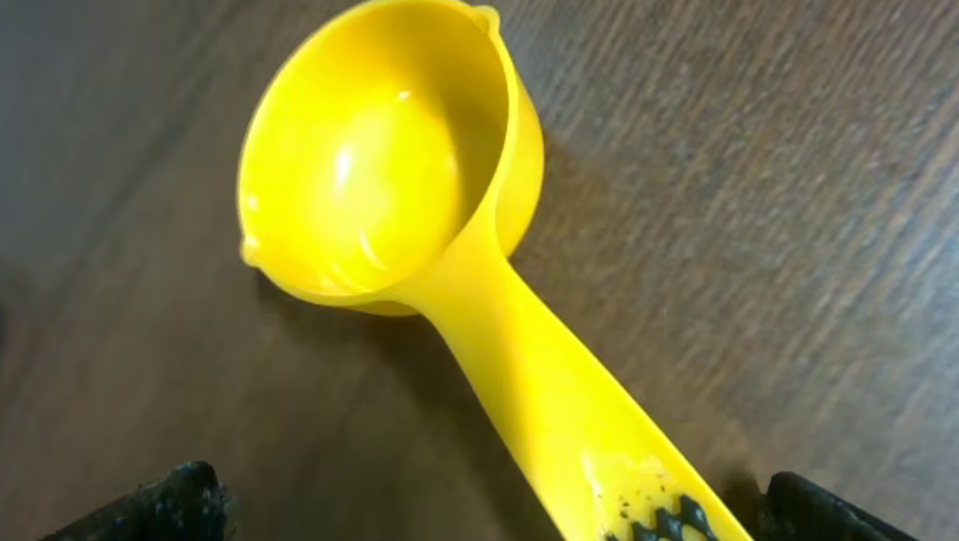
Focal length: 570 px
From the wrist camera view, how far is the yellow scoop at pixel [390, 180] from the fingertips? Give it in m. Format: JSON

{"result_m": 0.080}

